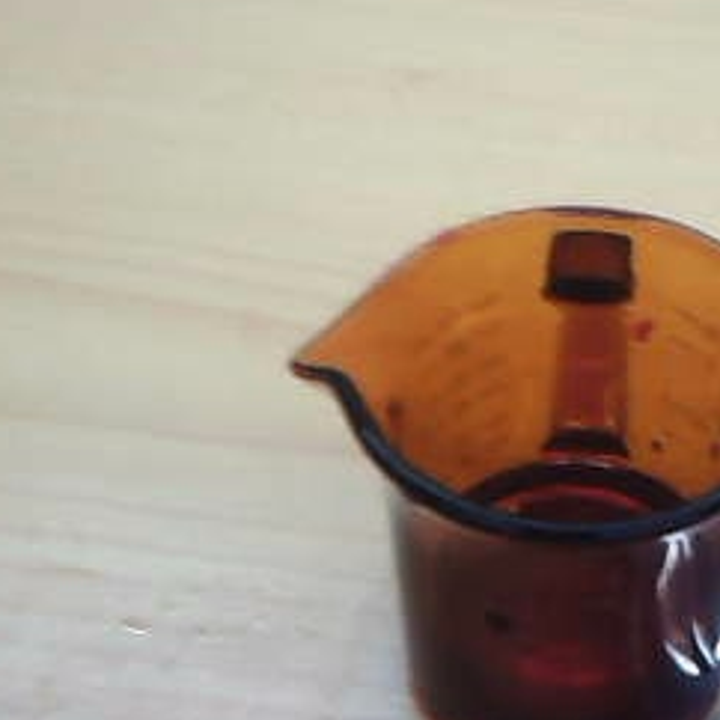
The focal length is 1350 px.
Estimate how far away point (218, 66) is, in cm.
33.4
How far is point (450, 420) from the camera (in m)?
0.197
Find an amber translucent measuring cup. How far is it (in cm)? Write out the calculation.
Location: (575, 385)
Opposite edges: (425, 710), (645, 215)
Span in pixels = sqrt((645 - 425)^2 + (710 - 215)^2) = 542 px
Physical span ≈ 7.8 cm
Depth = focal length * physical span / span in pixels = 1350 * 7.8 / 542 = 19.4 cm
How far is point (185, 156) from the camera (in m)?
0.306
